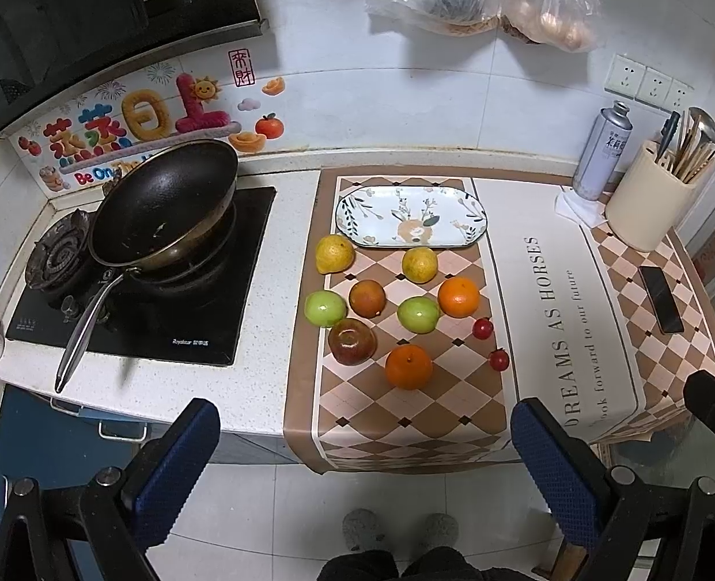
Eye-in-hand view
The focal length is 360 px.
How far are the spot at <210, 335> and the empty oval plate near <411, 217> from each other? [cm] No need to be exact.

Roughly 41 centimetres

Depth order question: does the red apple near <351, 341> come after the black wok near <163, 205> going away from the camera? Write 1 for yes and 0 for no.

0

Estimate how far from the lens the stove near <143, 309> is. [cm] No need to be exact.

Roughly 57 centimetres

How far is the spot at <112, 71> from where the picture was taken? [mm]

Roughly 438 millimetres

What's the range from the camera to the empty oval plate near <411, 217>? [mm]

Roughly 647 millimetres

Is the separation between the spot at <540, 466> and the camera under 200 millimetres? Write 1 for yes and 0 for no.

1

